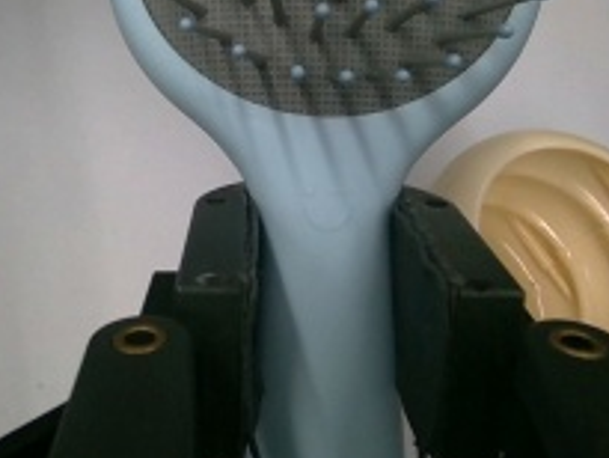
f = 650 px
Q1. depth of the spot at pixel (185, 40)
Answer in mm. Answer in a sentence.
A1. It's about 83 mm away.

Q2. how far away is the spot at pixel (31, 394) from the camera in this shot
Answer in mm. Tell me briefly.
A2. 262 mm from the camera.

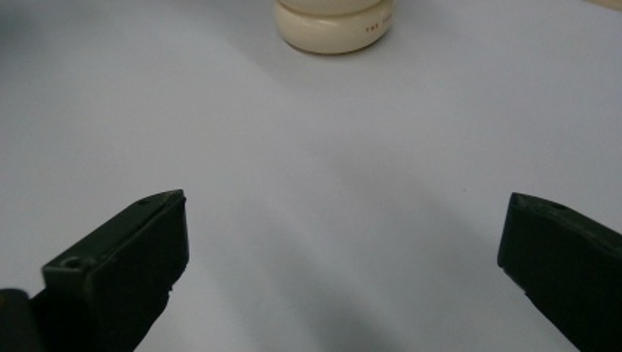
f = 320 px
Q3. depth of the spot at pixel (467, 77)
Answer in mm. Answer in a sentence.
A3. It's about 234 mm away.

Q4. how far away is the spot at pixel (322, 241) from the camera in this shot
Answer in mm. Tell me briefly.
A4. 170 mm from the camera.

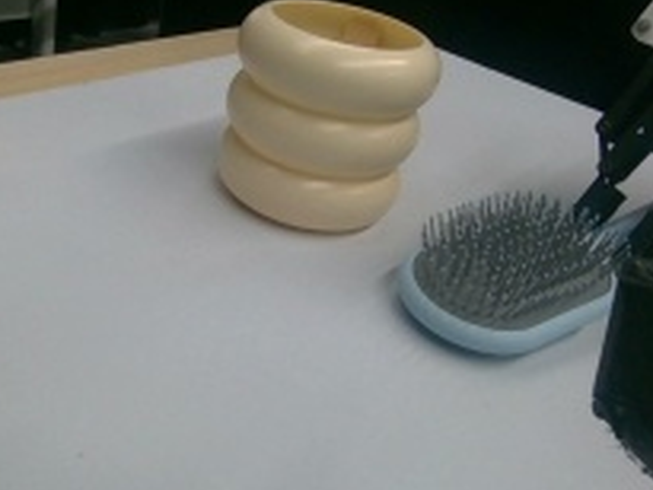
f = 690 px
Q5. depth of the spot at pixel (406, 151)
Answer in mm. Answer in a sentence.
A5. It's about 362 mm away.

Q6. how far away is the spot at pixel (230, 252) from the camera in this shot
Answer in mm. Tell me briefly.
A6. 336 mm from the camera.

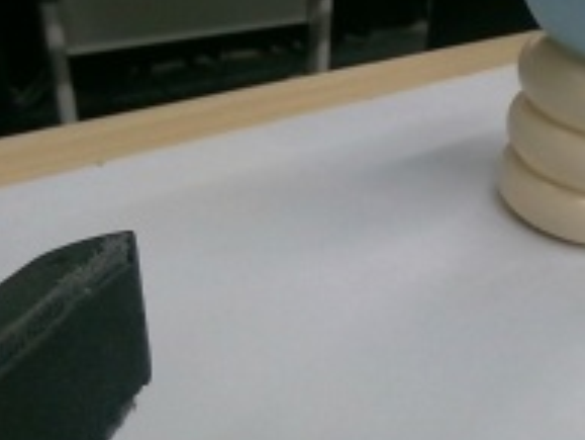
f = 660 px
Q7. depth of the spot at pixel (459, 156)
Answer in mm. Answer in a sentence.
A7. It's about 421 mm away.

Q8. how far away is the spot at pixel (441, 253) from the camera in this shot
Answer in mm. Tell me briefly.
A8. 336 mm from the camera.

